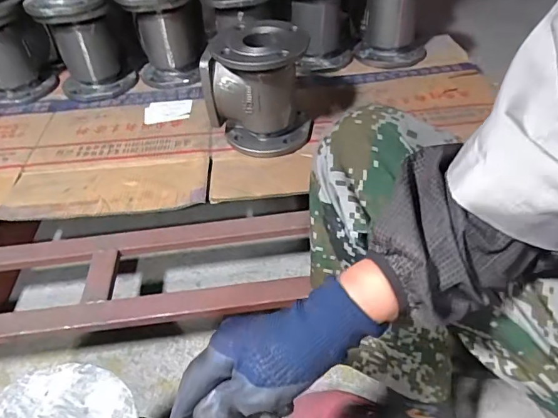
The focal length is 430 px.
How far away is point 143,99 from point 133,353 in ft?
1.977

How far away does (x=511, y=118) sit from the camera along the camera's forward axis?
10.56 inches

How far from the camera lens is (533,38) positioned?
293 millimetres

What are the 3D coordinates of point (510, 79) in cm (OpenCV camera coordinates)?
(15.6, -8.7, 29.0)

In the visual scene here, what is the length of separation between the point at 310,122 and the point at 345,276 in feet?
2.087

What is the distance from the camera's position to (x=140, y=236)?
0.713 m

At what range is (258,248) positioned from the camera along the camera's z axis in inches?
32.37

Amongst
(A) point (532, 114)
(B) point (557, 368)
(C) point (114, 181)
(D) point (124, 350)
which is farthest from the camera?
(C) point (114, 181)

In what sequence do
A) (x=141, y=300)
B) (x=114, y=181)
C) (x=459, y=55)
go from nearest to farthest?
(x=141, y=300) < (x=114, y=181) < (x=459, y=55)

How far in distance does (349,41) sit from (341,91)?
383 mm

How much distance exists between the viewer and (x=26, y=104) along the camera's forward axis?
1019 millimetres

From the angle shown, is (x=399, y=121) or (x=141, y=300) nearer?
(x=399, y=121)

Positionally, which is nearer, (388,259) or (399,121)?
(388,259)

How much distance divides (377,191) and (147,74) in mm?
877

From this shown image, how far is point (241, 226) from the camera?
0.726m

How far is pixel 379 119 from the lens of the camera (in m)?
0.398

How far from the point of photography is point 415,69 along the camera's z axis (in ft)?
3.544

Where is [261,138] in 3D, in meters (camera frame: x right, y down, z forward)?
(-0.035, -0.142, 0.870)

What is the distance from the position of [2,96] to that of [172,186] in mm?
561

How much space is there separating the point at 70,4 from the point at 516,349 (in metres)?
0.977

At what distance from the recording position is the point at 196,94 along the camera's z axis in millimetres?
1021

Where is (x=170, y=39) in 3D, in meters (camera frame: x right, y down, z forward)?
(-0.250, -0.391, 0.995)

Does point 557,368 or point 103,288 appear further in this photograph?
point 103,288
